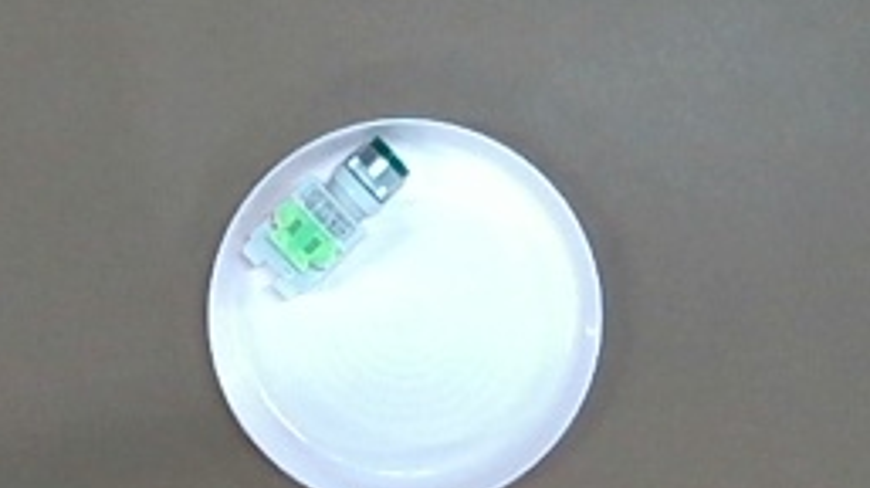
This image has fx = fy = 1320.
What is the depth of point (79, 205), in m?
0.630
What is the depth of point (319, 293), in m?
0.629
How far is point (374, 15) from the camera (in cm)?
61.8
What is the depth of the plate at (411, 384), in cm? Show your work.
Actual size ≈ 18.6 cm
Edges: (208, 315), (600, 315)
Apparent size = 600 - 208 = 392 px
Depth = focal length * actual size / apparent size = 1320 * 18.6 / 392 = 62.6 cm
